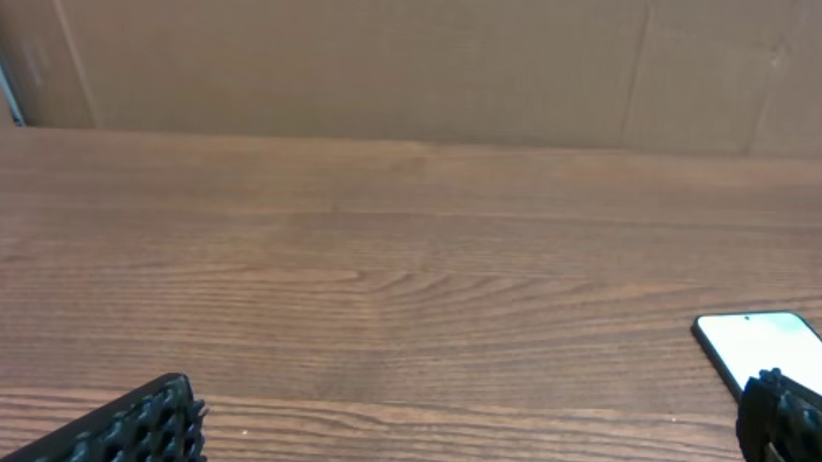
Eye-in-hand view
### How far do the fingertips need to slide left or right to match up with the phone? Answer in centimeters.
Right by 18.3 cm.

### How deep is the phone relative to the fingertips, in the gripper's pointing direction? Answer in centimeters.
19.7 cm.

